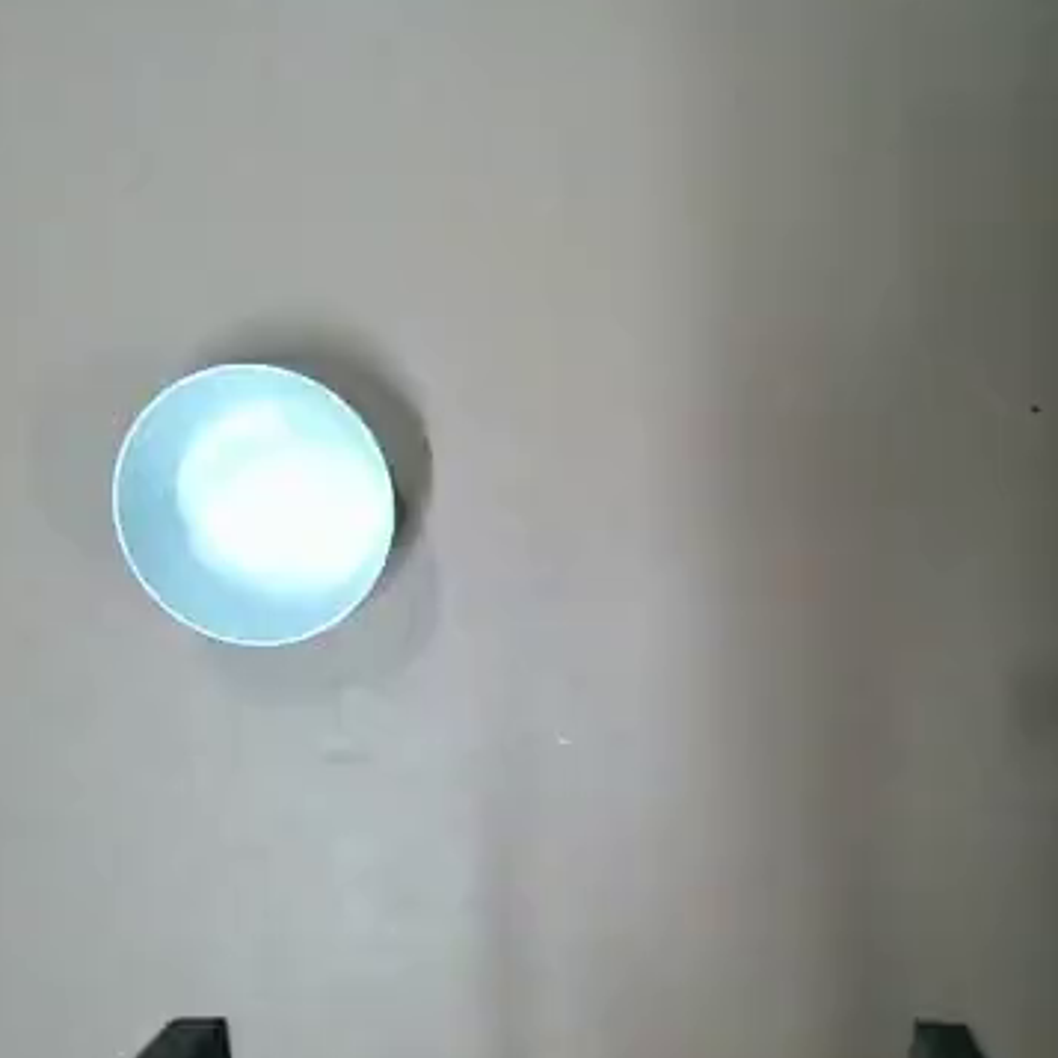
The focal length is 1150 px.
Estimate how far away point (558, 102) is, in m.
0.50
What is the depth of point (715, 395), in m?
0.53
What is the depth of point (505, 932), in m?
0.57
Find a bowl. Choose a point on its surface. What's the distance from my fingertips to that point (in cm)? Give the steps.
Where the fingertips would meet: at (578, 1038), depth ≈ 15.6 cm
Bowl: at (256, 502), depth ≈ 52.4 cm
Forward = object depth − fingertip depth = 52.4 − 15.6 = 36.8 cm
Right of the fingertips ≈ -16.7 cm
Down from the fingertips ≈ -12.5 cm
Straight-line distance = √(forward² + right² + down²) = √(36.8² + (-16.7)² + (-12.5)²) = 42.3 cm
